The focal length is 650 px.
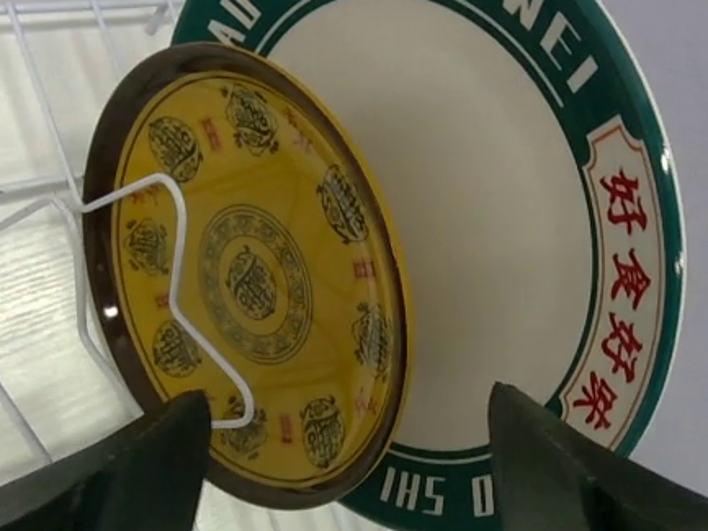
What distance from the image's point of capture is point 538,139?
166mm

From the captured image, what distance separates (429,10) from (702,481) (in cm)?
30.9

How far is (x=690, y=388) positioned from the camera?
33.7 cm

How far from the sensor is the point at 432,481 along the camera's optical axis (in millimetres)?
214

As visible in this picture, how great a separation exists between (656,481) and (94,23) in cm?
27.9

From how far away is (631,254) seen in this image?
0.149 meters

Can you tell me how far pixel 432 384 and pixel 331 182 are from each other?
0.242ft

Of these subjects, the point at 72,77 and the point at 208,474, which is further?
the point at 72,77

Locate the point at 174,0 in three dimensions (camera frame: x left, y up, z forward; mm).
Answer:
(81, 118, 301)

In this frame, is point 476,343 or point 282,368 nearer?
point 476,343

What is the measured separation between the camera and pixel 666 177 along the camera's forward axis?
5.27 inches

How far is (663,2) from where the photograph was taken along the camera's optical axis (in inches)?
11.63

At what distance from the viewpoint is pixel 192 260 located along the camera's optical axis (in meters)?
0.227

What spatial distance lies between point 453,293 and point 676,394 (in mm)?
219

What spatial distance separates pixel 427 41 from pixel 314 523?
0.229 meters

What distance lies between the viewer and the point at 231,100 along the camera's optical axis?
20.0 centimetres

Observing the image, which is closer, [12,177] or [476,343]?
[476,343]

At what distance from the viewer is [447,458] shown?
211mm

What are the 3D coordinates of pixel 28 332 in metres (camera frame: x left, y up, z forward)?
(0.125, -0.026, 0.250)

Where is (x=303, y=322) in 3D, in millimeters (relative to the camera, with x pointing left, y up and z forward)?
(16, -19, 207)

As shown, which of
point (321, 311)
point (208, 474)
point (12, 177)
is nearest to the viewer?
point (321, 311)

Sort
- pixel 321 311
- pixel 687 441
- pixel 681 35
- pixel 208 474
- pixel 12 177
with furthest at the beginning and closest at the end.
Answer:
1. pixel 687 441
2. pixel 681 35
3. pixel 12 177
4. pixel 208 474
5. pixel 321 311

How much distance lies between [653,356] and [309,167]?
0.346ft
